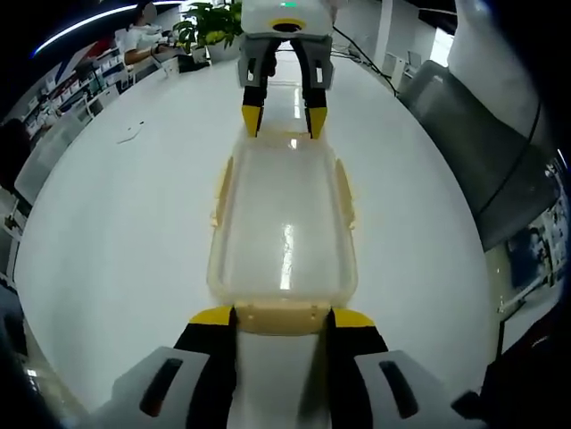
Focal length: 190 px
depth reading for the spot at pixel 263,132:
21.8 cm
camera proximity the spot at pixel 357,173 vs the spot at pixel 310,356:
the spot at pixel 310,356
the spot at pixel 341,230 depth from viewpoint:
14.9 cm
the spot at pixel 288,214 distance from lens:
15.4 cm
